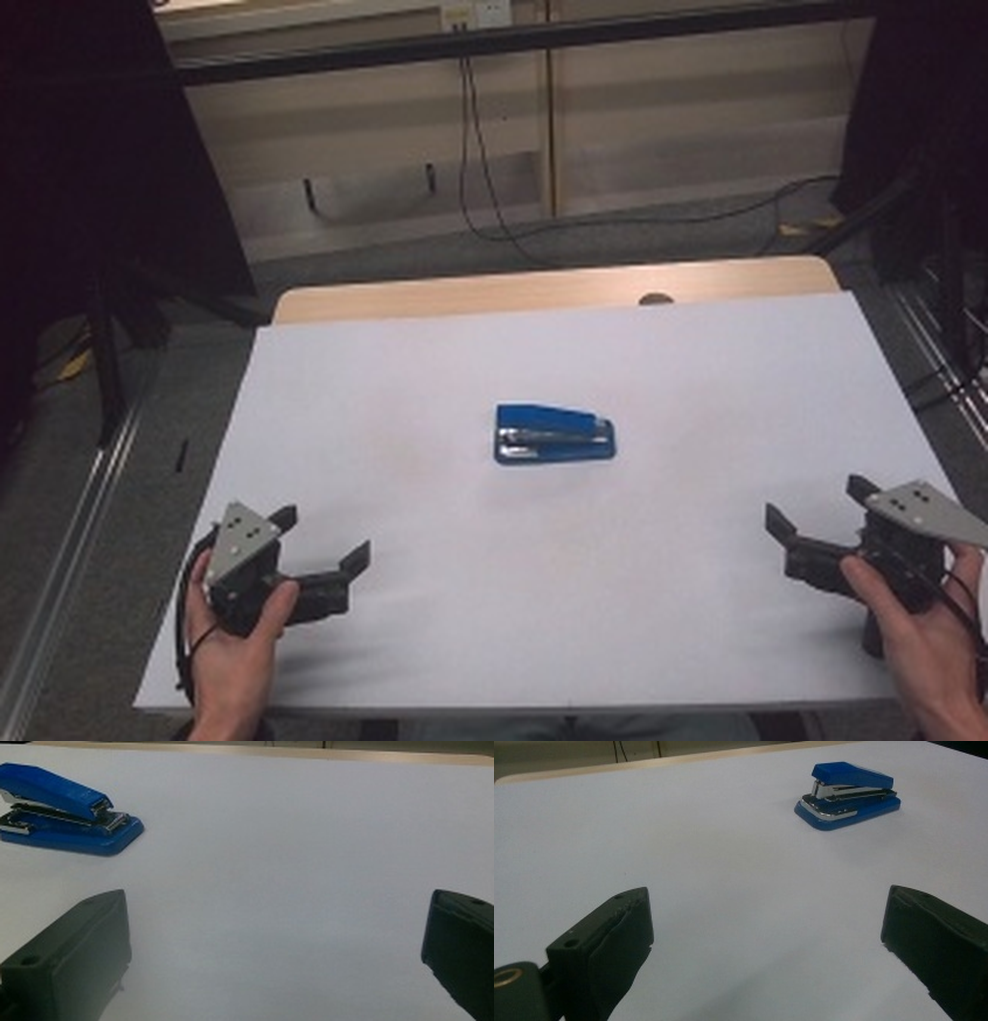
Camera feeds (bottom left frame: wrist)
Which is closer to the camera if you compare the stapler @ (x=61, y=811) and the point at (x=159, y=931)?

The point at (x=159, y=931), I think.

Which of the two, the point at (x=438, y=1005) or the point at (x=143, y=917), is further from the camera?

The point at (x=143, y=917).

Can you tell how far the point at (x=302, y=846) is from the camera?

The depth is 0.255 m.

